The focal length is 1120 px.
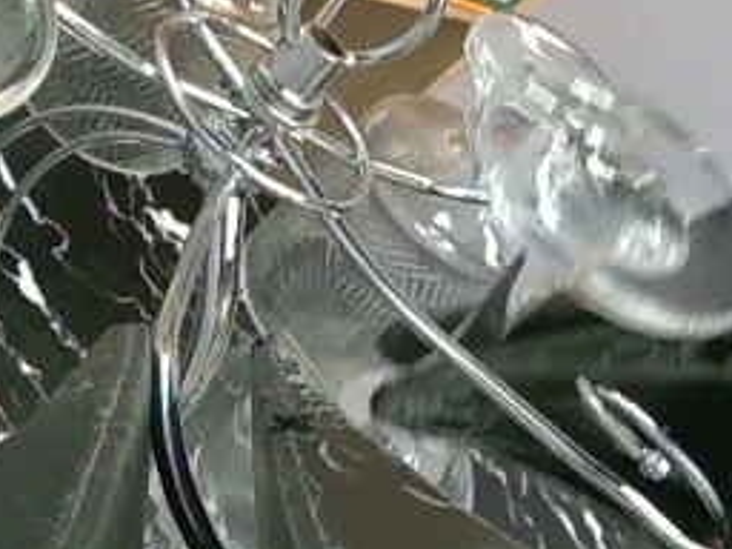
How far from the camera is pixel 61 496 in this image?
0.281 feet

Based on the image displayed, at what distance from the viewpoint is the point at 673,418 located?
27.1 cm

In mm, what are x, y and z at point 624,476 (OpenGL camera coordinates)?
(61, -48, -280)

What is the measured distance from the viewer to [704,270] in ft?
0.784

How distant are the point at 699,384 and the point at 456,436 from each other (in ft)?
0.194

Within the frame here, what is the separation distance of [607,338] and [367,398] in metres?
0.061

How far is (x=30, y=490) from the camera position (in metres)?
0.086

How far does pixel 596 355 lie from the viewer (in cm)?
26.2

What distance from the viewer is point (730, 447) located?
0.882 feet

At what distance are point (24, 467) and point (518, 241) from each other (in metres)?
0.149

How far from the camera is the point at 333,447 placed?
100 millimetres

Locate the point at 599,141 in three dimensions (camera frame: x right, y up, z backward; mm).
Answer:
(49, 29, -245)

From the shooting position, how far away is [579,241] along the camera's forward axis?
0.227m

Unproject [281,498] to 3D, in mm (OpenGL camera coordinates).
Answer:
(-7, -19, -97)

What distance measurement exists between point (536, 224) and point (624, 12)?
0.661 meters

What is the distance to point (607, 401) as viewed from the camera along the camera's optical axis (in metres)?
0.267
